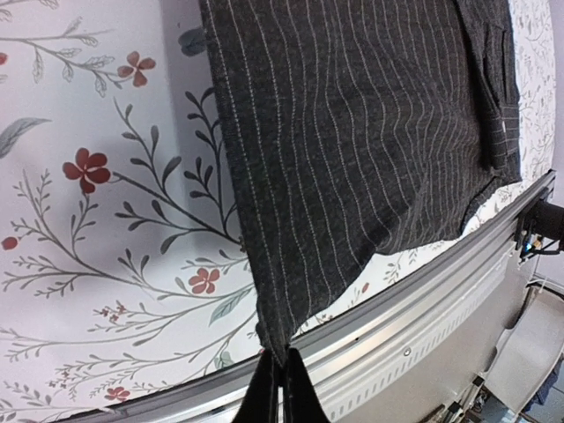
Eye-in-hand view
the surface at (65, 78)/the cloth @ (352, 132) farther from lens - The cloth @ (352, 132)
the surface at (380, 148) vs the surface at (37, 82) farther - The surface at (380, 148)
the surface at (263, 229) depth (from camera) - 15 cm
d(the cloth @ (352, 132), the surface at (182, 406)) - 20 cm
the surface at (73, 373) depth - 12 cm
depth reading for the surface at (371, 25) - 15 cm
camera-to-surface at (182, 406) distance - 16 cm
